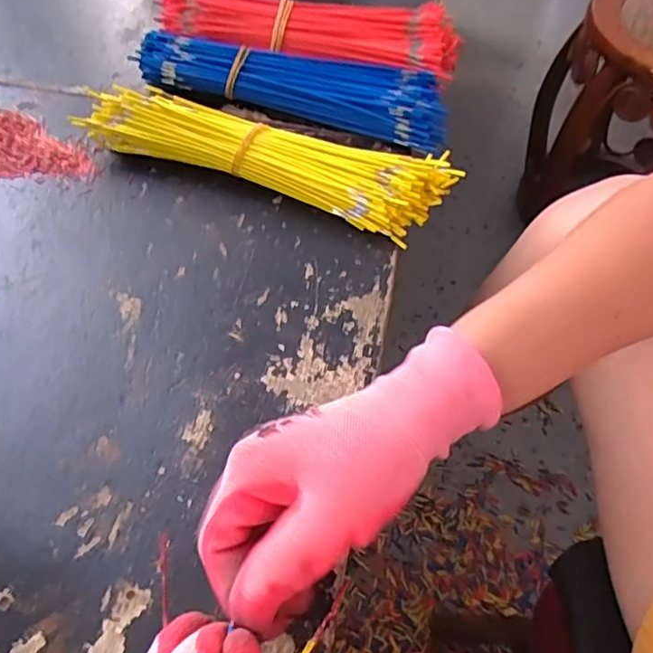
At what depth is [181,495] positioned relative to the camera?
12.41 inches

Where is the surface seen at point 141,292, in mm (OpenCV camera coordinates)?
(-121, -21, 395)

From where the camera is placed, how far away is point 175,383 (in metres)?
0.356

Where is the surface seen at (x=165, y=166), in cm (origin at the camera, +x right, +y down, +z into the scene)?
(-12.0, -11.9, 46.0)

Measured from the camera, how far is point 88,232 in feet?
1.396

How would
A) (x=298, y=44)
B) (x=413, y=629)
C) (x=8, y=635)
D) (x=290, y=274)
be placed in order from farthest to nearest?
(x=413, y=629) → (x=298, y=44) → (x=290, y=274) → (x=8, y=635)

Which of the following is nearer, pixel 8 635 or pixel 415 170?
pixel 8 635

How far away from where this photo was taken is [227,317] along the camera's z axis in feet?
1.257

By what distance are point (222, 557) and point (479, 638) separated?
66.5cm

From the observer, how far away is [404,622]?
0.788 meters

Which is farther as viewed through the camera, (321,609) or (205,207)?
(205,207)

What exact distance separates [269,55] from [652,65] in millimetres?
661

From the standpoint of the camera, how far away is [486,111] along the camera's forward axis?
1.434m

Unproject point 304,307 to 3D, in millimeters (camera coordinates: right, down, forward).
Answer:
(-14, -12, 388)

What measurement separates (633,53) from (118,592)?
970 millimetres

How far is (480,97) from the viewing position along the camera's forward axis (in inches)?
57.68

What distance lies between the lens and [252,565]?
0.230m

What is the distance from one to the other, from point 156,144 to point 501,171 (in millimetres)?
940

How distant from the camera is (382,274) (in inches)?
15.93

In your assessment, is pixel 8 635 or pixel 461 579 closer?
pixel 8 635

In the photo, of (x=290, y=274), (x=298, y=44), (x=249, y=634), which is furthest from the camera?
(x=298, y=44)

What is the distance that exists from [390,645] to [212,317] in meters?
0.598

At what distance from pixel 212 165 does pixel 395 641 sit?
0.652 meters
